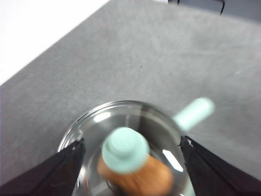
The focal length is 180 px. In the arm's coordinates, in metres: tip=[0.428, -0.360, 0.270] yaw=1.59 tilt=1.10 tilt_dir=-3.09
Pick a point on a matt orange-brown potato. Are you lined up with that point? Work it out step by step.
Matt orange-brown potato: pixel (141, 177)
Where the gripper would land if lowered vertically: (142, 192)
Gap right in the picture ≈ -0.001 m
Gap up in the picture ≈ 0.014 m
Picture right, in the arm's axes = (cos(yaw), sin(yaw)) = (cos(1.59), sin(1.59)) = (-0.019, 1.000)
Picture up, in the arm's axes = (-sin(yaw), cos(yaw)) = (-1.000, -0.019)
Move = gap right × picture right + gap up × picture up = -0.001 × (-0.019, 1.000) + 0.014 × (-1.000, -0.019) = (-0.014, -0.001) m
Goal = tip + move = (0.428, -0.360) + (-0.014, -0.001) = (0.414, -0.361) m
Distance to move = √((-0.014)² + (-0.001)²) = 0.014 m
Lined up (within 0.02 m)? 0.014 < 0.02, so yes
